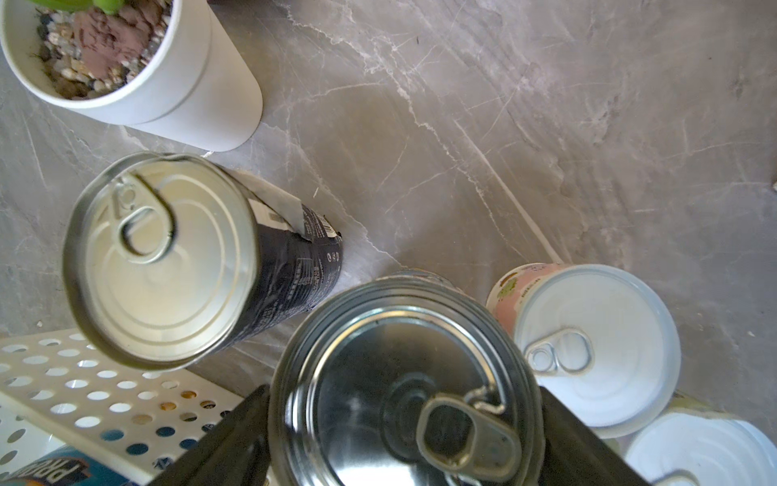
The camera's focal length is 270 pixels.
Operator: What's the sideways correction so the jaws line up with the metal-topped can at [195, 258]? Reply in plain English.
Robot: To be in line with the metal-topped can at [195, 258], the fingertips should slide 74 millimetres left.
Operator: Are the gripper fingertips closer than 60 millimetres to the partly hidden small can at [586, 321]? Return a boolean.
Robot: False
Operator: What advance is still needed to bring the fingertips level with the metal-topped can at [195, 258]? Reply in plain English.
Robot: The forward distance from the fingertips along the gripper's axis to the metal-topped can at [195, 258] is 23 millimetres.
Operator: Which one, up or down in the camera frame, makes the tool point straight at the metal-topped can at [195, 258]? Reply in plain English.
Robot: To face the metal-topped can at [195, 258] head-on, the arm should shift in its camera frame up.
